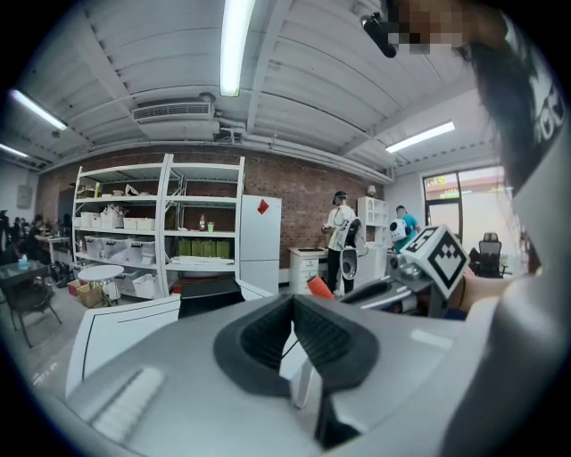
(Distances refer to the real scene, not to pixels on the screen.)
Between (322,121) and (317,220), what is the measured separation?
1832 mm

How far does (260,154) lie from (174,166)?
4.855 feet

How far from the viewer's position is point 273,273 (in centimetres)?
182.4

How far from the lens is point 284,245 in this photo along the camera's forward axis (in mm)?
2511

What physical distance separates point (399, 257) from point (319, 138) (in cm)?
287.8

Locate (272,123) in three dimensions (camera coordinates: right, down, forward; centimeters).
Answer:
(-27.2, -180.4, 196.2)

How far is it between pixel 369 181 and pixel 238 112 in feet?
11.326

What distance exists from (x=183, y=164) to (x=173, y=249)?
1.346m

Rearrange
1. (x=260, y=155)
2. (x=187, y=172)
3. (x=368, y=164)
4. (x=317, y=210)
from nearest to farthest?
(x=187, y=172) < (x=260, y=155) < (x=317, y=210) < (x=368, y=164)

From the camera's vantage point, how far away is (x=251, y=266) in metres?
1.720

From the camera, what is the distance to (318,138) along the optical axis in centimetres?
234.4

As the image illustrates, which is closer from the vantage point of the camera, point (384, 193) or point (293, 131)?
point (293, 131)

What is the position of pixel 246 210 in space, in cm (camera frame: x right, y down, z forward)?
(-53.5, -23.5, 167.6)

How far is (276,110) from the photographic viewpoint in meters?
1.670

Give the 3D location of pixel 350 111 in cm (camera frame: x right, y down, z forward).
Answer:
(94.3, -179.6, 156.0)

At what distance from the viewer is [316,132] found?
85.41 inches

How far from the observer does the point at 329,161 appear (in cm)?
249.8

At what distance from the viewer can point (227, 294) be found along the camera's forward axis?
0.497 metres

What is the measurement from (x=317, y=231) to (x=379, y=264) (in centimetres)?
134.6

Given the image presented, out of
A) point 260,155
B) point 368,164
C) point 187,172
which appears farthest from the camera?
point 368,164

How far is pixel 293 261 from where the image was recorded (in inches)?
90.23

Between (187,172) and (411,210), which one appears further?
(411,210)
